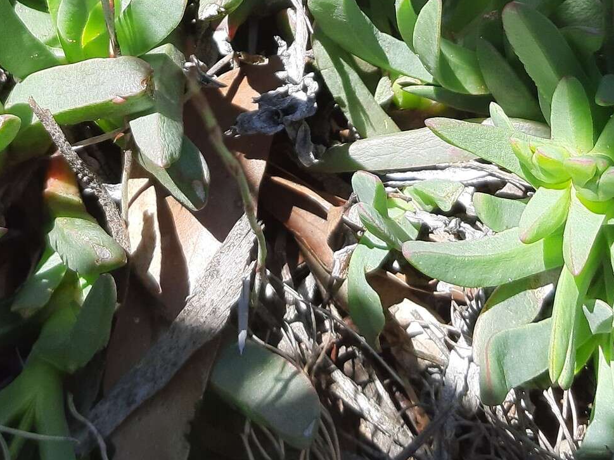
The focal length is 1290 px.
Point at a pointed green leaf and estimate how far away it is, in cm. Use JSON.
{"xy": [483, 258], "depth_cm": 29.4}
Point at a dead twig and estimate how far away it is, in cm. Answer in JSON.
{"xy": [179, 335], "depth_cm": 29.7}
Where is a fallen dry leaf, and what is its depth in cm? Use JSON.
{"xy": [167, 291], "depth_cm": 30.7}
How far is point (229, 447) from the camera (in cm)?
30.6
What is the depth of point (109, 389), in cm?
29.7
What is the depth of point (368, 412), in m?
0.320
